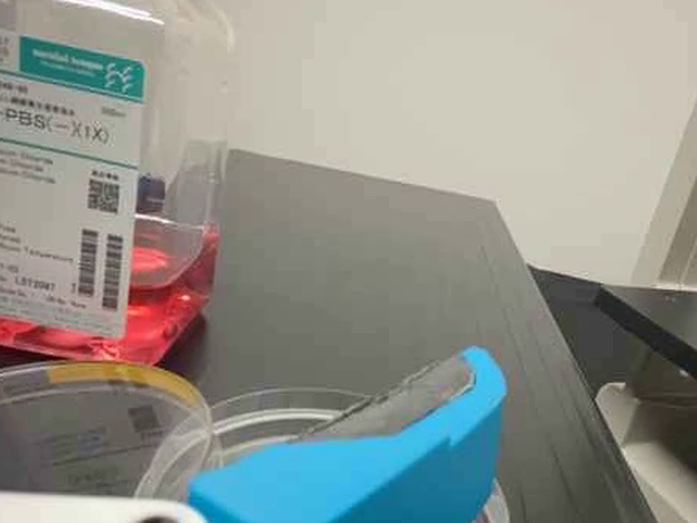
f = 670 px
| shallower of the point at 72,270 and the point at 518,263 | point at 72,270 |
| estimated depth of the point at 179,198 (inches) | 8.9 |
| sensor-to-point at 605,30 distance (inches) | 36.3 |
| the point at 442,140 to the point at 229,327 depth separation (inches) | 27.8 |
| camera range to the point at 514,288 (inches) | 15.3 |
